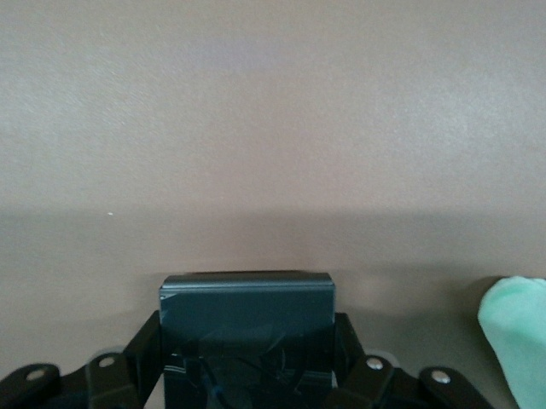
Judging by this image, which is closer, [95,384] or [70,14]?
[95,384]

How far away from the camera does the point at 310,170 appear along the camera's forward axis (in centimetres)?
15.7

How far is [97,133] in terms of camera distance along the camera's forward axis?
0.489 ft

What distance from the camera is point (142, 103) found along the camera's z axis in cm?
14.9

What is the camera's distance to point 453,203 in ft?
0.536

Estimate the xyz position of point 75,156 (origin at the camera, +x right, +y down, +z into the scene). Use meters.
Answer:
(-0.091, -0.023, 0.149)

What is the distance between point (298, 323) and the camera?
0.137 m

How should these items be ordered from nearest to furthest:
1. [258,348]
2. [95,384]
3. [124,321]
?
1. [95,384]
2. [258,348]
3. [124,321]

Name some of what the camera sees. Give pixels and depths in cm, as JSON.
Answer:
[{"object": "phone", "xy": [246, 327], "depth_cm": 13.7}]

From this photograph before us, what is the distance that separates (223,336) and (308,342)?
0.036m

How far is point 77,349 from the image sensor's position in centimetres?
15.8

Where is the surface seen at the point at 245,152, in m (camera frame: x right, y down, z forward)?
(-0.014, -0.025, 0.154)

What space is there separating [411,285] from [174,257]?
11.8 cm

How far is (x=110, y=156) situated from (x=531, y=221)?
0.688ft

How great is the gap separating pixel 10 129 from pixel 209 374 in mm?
140

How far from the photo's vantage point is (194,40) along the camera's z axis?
148mm

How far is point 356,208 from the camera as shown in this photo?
160 millimetres
